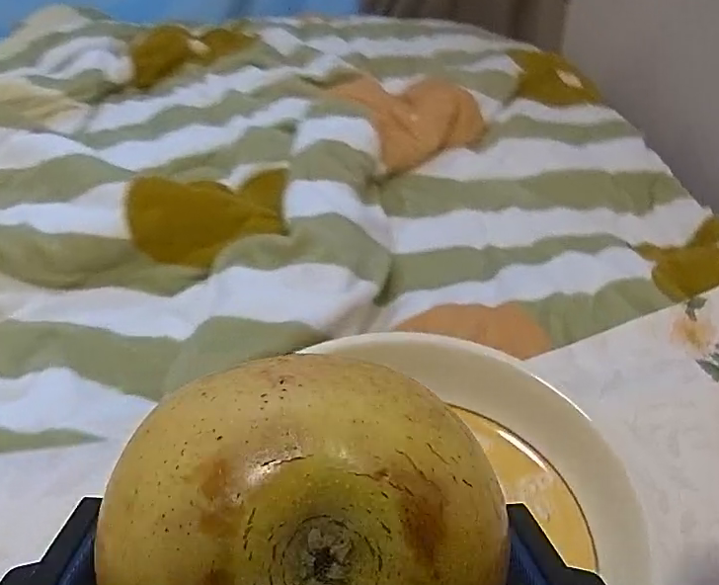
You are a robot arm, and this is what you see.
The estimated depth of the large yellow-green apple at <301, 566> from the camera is 6.9cm.
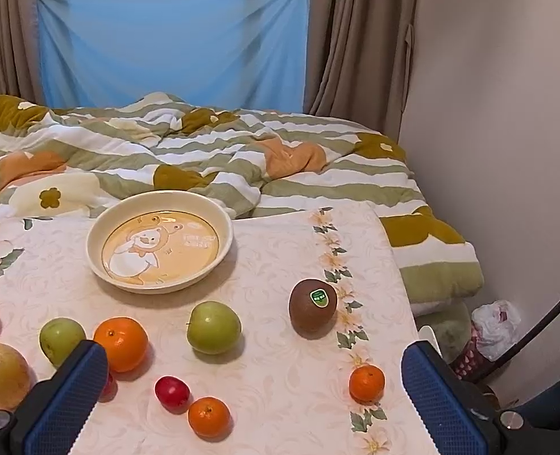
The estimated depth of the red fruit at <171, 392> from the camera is 28.2cm.
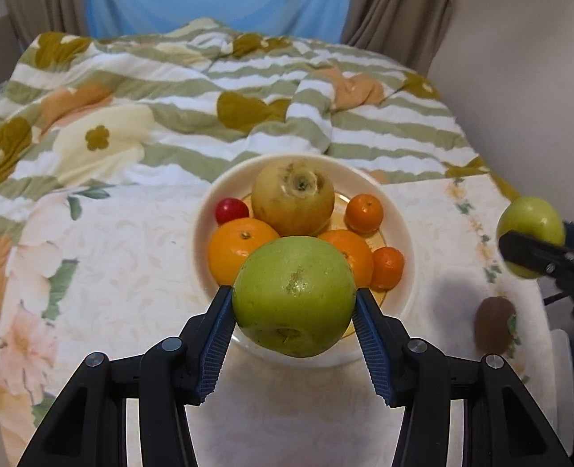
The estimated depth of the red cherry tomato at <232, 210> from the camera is 22.4cm.
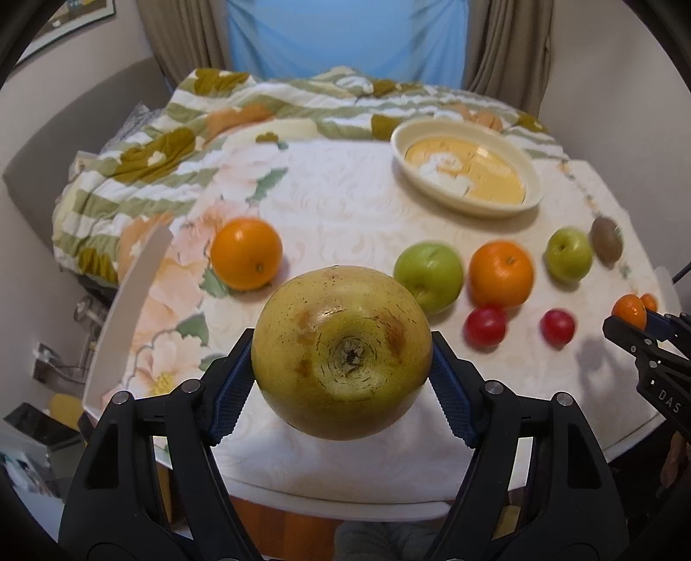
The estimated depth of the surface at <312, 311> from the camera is 8.0cm.
